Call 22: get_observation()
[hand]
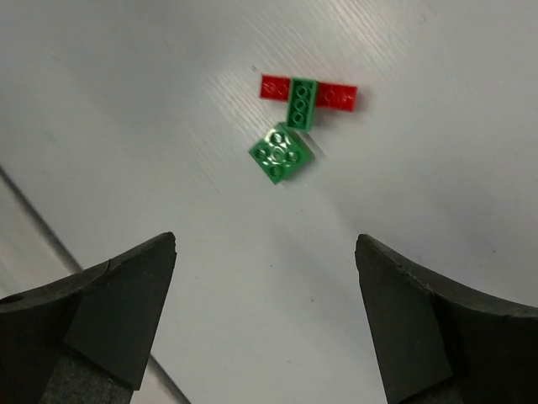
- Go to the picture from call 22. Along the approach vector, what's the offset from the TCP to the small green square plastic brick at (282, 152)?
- Approximately 8.9 cm.
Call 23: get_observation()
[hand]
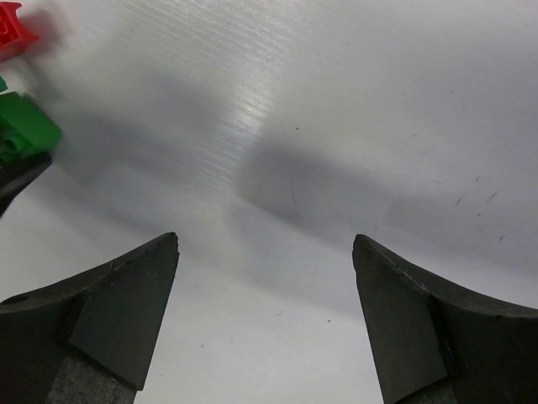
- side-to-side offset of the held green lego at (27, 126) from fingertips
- Should be 12.6 cm left.
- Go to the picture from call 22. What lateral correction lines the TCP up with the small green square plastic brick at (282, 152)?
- Something like 1.0 cm right.
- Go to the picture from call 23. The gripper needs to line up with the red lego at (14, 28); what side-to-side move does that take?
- Best guess: 11.4 cm left.
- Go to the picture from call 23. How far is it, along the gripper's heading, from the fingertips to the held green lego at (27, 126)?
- 5.7 cm.
